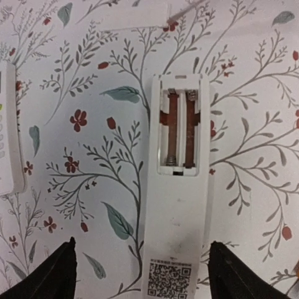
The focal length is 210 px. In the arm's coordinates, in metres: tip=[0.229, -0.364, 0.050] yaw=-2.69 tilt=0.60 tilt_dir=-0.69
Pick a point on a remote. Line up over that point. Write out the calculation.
Remote: pixel (175, 206)
Spot straight below the gripper: (154, 238)
Offset right in the picture ≈ 0.012 m
Offset up in the picture ≈ 0.021 m
Picture right, in the arm's axes = (cos(yaw), sin(yaw)) = (cos(-2.69), sin(-2.69)) = (-0.900, -0.436)
Picture up, in the arm's axes = (-sin(yaw), cos(yaw)) = (0.436, -0.900)
Move = offset right × picture right + offset up × picture up = 0.012 × (-0.900, -0.436) + 0.021 × (0.436, -0.900) = (-0.002, -0.024) m
Goal = tip + move = (0.229, -0.364) + (-0.002, -0.024) = (0.227, -0.388) m
Distance to move = √((-0.002)² + (-0.024)²) = 0.024 m
Lined up to begin with (within 0.02 m)? 0.024 ≥ 0.02, so no
